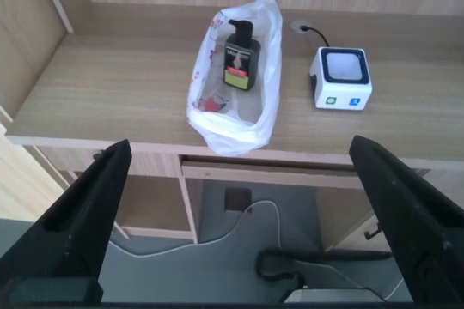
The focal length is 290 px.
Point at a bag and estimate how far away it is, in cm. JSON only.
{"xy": [223, 121], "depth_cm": 44.1}
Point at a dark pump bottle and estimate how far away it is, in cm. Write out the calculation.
Pixel: (242, 47)
Opposite edges: (238, 87), (245, 20)
Span in the image = √((245 - 238)² + (87 - 20)²) = 67 px
Physical span ≈ 12.8 cm
Depth = focal length × physical span / span in the image = 290 × 12.8 / 67 = 55.4 cm
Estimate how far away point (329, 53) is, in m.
0.560
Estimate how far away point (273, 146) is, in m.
0.514
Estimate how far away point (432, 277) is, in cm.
8.0
